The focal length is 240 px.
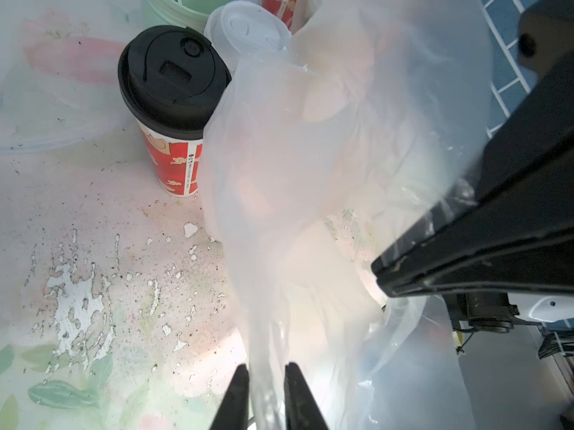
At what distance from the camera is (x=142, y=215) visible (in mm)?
306

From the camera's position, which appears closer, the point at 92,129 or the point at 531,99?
the point at 531,99

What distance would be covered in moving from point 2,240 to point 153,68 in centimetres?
25.5

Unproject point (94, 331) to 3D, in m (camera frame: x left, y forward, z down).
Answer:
(0.218, 0.248, 0.123)

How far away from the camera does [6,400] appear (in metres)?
0.201

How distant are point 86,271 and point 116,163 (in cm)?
13.6

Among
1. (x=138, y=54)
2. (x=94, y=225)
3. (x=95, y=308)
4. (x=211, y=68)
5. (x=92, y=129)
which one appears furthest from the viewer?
(x=92, y=129)

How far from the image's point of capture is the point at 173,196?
33.0 centimetres

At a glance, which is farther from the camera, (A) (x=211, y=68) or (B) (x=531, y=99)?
(A) (x=211, y=68)

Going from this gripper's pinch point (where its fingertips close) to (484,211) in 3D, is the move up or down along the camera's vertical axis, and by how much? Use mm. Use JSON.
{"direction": "up", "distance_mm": 57}

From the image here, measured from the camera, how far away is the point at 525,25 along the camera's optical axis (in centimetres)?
9.0

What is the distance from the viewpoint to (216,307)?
31.4cm

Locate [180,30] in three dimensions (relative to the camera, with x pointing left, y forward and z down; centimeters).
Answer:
(8.2, 18.6, -13.1)

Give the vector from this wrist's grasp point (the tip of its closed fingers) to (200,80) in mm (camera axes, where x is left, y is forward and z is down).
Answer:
(58, 91, -150)

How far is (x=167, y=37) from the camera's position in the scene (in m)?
0.181

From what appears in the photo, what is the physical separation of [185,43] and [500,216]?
0.709 ft

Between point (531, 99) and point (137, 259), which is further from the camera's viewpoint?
point (137, 259)

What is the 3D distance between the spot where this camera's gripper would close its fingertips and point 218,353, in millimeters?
252

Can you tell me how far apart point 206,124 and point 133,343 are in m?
0.249

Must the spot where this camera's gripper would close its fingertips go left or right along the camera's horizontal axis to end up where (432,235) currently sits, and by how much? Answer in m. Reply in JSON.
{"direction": "right", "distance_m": 0.058}

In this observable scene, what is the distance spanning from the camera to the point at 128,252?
0.936 feet

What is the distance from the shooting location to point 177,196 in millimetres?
332

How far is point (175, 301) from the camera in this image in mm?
294

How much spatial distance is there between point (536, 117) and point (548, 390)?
2.838ft

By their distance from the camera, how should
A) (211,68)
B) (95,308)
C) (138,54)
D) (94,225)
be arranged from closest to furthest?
(138,54) → (211,68) → (95,308) → (94,225)

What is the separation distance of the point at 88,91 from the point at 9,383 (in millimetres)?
336

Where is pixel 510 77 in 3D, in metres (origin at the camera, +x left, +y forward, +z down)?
(-0.445, 0.548, -0.258)
